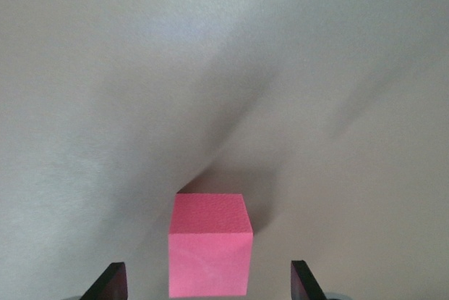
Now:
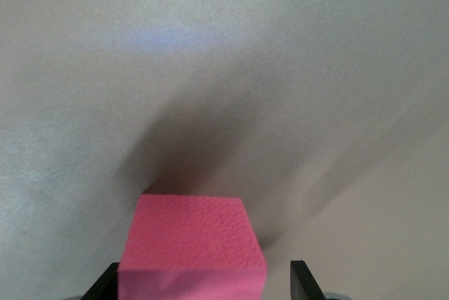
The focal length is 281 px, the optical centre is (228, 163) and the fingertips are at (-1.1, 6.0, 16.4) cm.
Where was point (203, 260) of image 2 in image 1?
[215, 229]
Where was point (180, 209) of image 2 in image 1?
[201, 201]
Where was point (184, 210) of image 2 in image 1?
[204, 202]
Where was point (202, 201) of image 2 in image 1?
[215, 197]
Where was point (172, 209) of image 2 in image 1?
[196, 202]
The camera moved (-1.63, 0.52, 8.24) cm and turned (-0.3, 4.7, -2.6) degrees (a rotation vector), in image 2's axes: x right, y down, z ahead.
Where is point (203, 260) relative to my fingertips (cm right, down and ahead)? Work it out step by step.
Same point in image 1: (215, 229)
Lens distortion: small
With the camera's turn undone = (215, 229) rotated by (0.3, -4.7, 2.6) degrees = (189, 227)
Disparity in y = 227 - 260 = -33 px
Pixels from centre = 227 - 163 = 64 px
Depth = (focal length * move down - pixels from centre * move ahead) / disparity = (281 * 0.52 - 64 * 8.24) / (-33) = (146.12 - 527.36) / (-33) = -381.24 / (-33) = 11.6 cm
Right of the camera = (x - centre x) * depth / focal length = (203 - 228) * 11.6 / 281 = -1.0 cm
Down from the camera = (y - centre y) * depth / focal length = (260 - 163) * 11.6 / 281 = 4.0 cm
Offset = (right, down, depth) - fingertips = (-1.0, 4.0, 11.6) - (-1.1, 6.0, 16.4) = (0.1, -2.0, -4.8) cm
Between the fingers? no
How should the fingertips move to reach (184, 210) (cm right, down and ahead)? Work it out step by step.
Same point in image 1: (204, 202)
Lens distortion: small
With the camera's turn undone = (204, 202) rotated by (0.3, -4.7, 2.6) degrees = (179, 199)
Disparity in y = 199 - 210 = -11 px
Pixels from centre = 199 - 163 = 36 px
Depth = (focal length * move down - pixels from centre * move ahead) / disparity = (281 * 0.52 - 36 * 8.24) / (-11) = (146.12 - 296.64) / (-11) = -150.52 / (-11) = 13.7 cm
Right of the camera = (x - centre x) * depth / focal length = (184 - 228) * 13.7 / 281 = -2.1 cm
Down from the camera = (y - centre y) * depth / focal length = (210 - 163) * 13.7 / 281 = 2.3 cm
Offset = (right, down, depth) - fingertips = (-2.1, 2.3, 13.7) - (-1.1, 6.0, 16.4) = (-1.0, -3.7, -2.7) cm
Between the fingers? no
